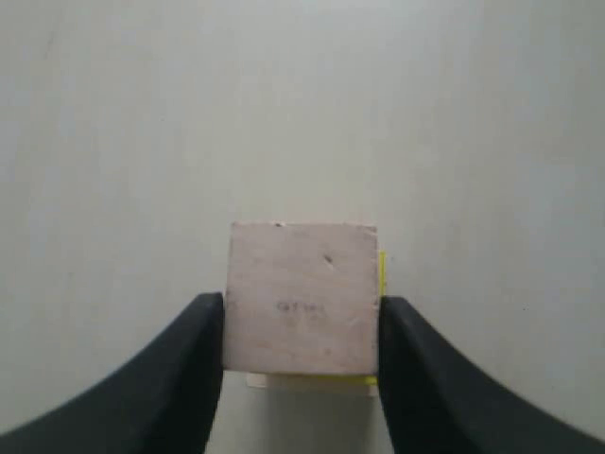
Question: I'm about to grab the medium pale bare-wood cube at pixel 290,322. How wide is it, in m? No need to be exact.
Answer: approximately 0.04m

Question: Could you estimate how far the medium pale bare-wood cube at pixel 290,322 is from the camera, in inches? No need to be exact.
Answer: approximately 4in

